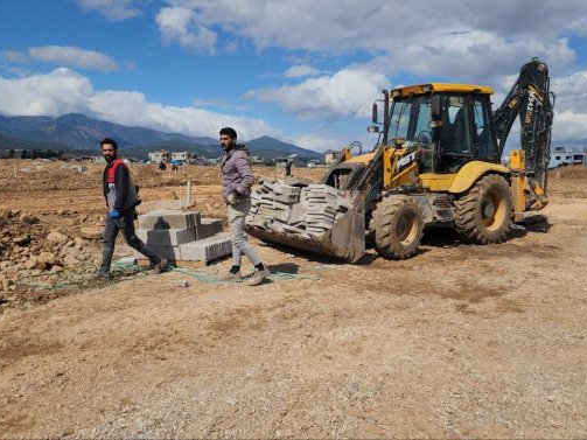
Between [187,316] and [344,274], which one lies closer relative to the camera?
[187,316]

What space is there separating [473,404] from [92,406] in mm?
2675

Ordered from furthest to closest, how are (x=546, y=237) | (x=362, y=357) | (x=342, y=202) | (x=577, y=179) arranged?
(x=577, y=179), (x=546, y=237), (x=342, y=202), (x=362, y=357)

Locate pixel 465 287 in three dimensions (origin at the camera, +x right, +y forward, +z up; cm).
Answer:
(229, 667, -90)

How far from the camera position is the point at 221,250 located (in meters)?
8.25

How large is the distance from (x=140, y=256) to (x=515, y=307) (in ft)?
18.7

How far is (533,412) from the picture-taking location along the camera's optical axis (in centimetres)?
341

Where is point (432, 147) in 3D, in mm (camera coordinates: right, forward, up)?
(2598, 9352, 1353)

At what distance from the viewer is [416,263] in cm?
813

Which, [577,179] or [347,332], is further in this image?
[577,179]

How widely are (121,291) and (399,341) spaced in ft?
11.9

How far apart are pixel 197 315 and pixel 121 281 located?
1.98 metres

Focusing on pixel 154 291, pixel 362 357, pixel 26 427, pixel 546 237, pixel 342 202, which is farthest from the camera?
pixel 546 237

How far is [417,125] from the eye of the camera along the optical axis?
955cm

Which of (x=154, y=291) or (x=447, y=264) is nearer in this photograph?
(x=154, y=291)

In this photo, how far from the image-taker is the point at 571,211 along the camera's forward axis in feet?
49.8

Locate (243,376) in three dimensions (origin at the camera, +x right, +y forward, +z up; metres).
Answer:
(-0.40, 3.95, -1.24)

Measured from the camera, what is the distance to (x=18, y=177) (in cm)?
2989

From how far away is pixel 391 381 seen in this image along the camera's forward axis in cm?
385

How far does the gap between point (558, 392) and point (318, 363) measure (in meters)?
1.82

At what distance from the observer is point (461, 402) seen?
3544 mm

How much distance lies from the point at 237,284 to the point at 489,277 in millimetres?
3614

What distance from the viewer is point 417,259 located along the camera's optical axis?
838 cm
